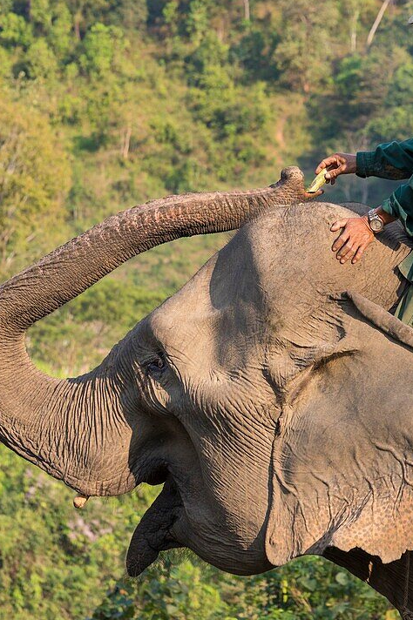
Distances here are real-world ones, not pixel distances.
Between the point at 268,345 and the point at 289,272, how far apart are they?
0.16m

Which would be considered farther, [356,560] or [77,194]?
[77,194]

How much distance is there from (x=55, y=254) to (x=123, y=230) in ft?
0.65

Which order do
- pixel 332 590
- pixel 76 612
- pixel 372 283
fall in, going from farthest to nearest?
pixel 76 612, pixel 332 590, pixel 372 283

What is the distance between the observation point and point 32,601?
18890mm

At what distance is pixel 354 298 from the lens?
5.25 m

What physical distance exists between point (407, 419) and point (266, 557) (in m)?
0.52

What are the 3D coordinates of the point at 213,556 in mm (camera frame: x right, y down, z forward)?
(15, 553, 5640)

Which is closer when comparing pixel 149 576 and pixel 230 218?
pixel 230 218

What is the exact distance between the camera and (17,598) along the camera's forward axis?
1917cm

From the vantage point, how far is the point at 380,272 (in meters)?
5.41

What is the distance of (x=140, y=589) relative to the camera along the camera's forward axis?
36.4 ft

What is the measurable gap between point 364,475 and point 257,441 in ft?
1.13

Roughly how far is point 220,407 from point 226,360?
0.40 ft

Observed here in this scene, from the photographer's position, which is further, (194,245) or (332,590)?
(194,245)

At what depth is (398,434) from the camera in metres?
5.04

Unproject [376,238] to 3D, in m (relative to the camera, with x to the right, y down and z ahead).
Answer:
(0.37, -0.16, 5.44)

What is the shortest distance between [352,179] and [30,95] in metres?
9.90

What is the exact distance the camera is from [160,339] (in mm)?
5638

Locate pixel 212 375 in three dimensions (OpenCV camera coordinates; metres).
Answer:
(0.01, 0.14, 5.48)

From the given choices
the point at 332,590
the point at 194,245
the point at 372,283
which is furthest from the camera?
the point at 194,245

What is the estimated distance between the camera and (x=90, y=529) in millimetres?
19718

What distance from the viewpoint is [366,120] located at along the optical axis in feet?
258
